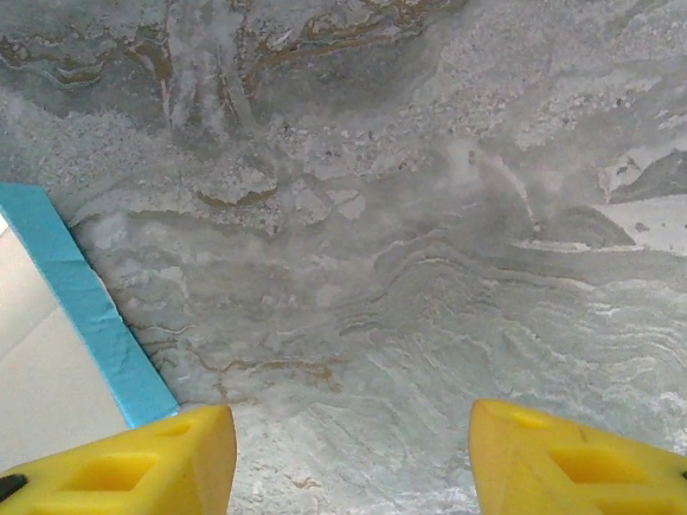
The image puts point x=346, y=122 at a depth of 18.5 cm.
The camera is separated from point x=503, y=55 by 16.4 cm.
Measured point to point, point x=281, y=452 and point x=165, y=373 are 6.7 cm apart.
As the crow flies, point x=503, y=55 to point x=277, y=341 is 14.3 cm.
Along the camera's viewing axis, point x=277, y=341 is 19.9 cm out.
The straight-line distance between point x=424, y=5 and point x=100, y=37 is 16.1 cm.
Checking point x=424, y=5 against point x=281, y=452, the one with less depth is point x=424, y=5.
